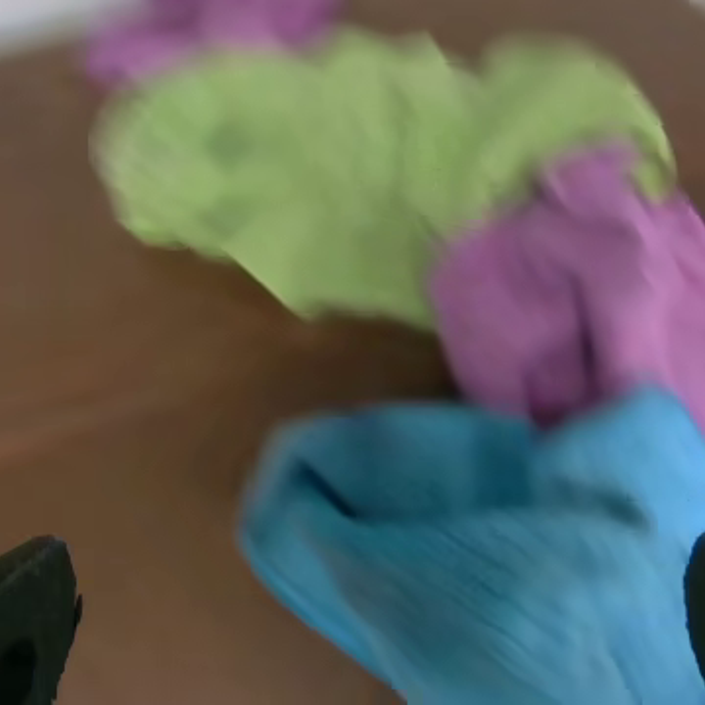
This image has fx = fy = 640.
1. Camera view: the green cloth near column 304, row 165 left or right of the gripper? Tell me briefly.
Hmm, left.
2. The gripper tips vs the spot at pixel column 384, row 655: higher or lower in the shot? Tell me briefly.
The gripper tips are higher in the shot.
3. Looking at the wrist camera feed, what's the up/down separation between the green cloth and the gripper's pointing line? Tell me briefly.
22 mm up.
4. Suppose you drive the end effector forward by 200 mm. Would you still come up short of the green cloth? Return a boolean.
True
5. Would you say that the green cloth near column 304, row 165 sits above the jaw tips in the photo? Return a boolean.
True.
